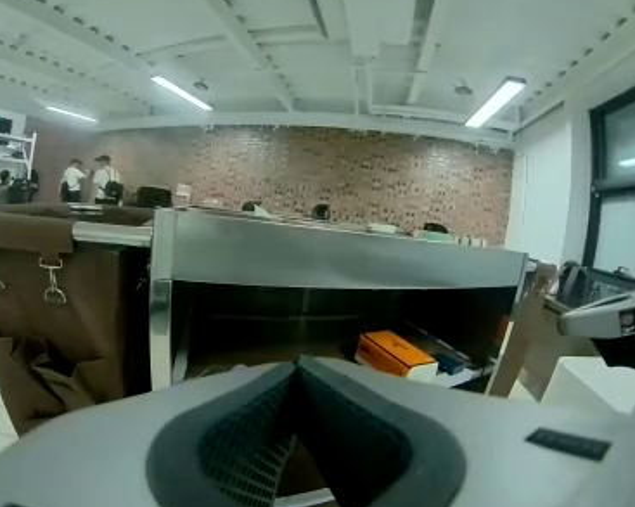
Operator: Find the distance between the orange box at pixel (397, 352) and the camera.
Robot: about 509 millimetres
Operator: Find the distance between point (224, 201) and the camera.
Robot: about 3920 millimetres
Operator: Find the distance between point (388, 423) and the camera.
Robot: about 66 millimetres
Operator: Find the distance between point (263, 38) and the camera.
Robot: about 2218 millimetres
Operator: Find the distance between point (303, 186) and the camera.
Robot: about 3841 millimetres
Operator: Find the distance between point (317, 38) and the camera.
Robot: about 2172 millimetres
